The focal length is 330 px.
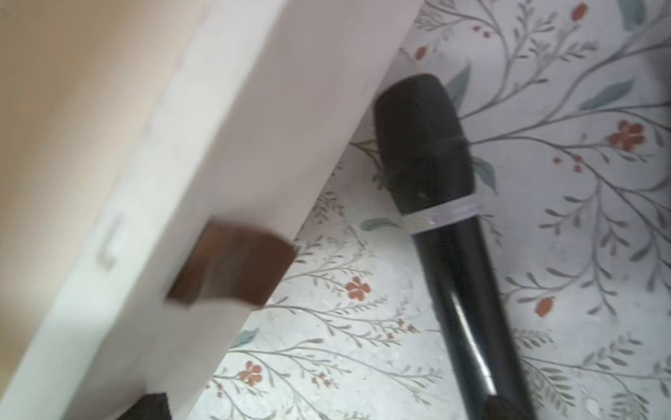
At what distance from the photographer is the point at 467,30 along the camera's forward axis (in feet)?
0.66

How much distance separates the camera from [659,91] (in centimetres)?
18.0

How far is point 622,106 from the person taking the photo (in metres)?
0.18

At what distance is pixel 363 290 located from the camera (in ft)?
0.66

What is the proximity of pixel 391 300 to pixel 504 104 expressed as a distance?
0.12 metres

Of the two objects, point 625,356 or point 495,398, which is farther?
point 625,356

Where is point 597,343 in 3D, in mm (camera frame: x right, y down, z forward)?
(138, 66, 175)

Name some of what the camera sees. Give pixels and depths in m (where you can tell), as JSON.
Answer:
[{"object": "small brown block handle", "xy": [233, 273]}, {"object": "slim black microphone", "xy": [443, 195], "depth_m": 0.161}]

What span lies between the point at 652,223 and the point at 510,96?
9.4 centimetres

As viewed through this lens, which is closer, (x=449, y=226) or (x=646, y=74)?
(x=449, y=226)

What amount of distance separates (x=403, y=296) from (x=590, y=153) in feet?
0.41

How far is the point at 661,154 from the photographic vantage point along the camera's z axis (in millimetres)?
177

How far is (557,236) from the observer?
7.22 inches

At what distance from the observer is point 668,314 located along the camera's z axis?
170 millimetres

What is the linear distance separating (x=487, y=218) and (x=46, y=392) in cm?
19.6

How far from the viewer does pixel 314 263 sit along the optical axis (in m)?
0.21

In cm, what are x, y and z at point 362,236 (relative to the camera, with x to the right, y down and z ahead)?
(1.7, 1.6, 20.3)
